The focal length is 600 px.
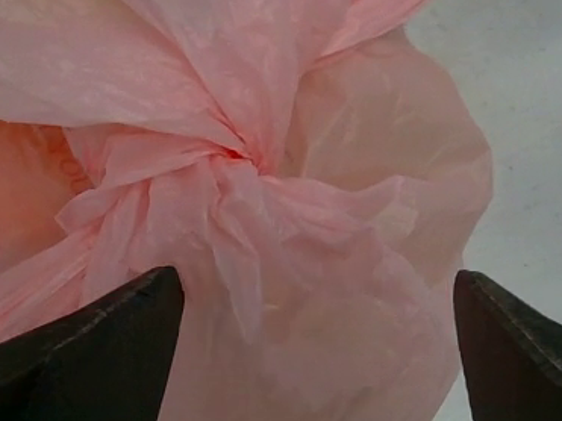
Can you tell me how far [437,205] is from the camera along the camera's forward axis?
0.20 meters

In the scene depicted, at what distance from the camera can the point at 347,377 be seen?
0.16 m

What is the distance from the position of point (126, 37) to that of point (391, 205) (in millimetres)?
89

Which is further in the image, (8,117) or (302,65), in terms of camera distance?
(302,65)

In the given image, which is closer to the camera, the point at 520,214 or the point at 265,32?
the point at 265,32

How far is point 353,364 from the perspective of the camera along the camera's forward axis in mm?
165

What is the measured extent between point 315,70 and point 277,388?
93 mm

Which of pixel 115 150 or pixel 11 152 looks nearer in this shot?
pixel 115 150

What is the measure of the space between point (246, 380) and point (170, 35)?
0.09 metres

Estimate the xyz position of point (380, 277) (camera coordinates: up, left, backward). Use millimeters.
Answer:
(-20, -29, -171)

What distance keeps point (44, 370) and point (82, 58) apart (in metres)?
0.08

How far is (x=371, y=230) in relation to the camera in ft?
0.55

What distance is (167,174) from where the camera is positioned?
0.501ft

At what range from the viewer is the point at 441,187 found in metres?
0.20

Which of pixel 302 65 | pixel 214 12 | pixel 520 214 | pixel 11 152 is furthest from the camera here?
pixel 520 214

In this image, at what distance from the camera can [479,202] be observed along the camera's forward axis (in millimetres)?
216

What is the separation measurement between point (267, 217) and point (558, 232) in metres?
0.25

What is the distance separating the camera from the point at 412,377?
0.18 meters

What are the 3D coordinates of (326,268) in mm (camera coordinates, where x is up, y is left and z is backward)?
(-16, -12, -160)

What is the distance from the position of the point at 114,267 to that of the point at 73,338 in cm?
5.4

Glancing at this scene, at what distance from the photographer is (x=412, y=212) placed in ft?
0.62

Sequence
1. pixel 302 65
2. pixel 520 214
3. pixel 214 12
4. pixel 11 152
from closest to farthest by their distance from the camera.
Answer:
1. pixel 214 12
2. pixel 302 65
3. pixel 11 152
4. pixel 520 214

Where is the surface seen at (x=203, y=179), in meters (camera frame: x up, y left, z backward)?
(0.008, 0.019, -0.151)
